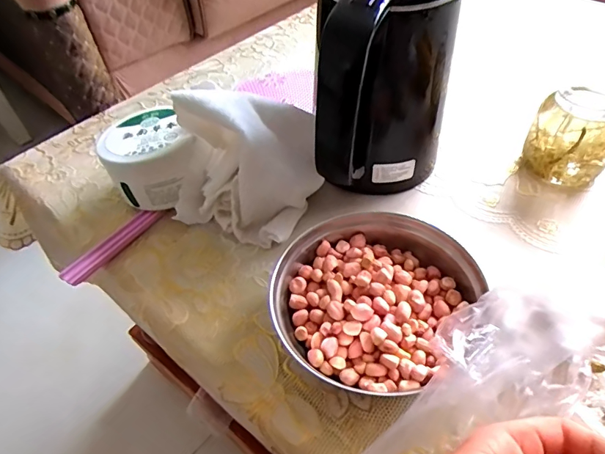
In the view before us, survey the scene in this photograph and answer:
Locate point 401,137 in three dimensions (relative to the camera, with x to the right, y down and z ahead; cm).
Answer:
(8.9, -8.0, 39.2)

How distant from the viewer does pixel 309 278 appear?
324mm

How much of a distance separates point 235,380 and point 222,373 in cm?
1.4

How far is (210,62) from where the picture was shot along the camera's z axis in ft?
1.987

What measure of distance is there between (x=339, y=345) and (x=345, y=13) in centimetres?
22.5

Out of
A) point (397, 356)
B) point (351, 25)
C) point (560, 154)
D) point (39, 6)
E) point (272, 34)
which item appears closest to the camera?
point (397, 356)

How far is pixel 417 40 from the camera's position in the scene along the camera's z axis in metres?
0.344

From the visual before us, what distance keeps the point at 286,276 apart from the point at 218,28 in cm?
106.3

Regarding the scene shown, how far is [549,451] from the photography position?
215 millimetres

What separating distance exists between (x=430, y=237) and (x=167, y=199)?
230 mm

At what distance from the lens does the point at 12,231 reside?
535mm

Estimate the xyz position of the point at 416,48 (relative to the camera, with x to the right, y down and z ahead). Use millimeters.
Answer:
(90, -140, 349)

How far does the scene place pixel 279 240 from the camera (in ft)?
1.172

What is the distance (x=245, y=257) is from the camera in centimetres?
37.3

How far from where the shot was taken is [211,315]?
331 mm

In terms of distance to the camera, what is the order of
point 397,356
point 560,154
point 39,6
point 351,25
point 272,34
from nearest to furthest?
point 397,356 < point 351,25 < point 560,154 < point 272,34 < point 39,6

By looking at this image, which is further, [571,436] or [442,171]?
[442,171]

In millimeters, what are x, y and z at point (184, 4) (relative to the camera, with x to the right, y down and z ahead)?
(-289, -544, 1107)

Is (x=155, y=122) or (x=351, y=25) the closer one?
(x=351, y=25)

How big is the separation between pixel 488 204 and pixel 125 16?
3.198 feet

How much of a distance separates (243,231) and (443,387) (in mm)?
218

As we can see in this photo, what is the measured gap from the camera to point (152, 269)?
364mm

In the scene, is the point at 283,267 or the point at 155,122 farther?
the point at 155,122
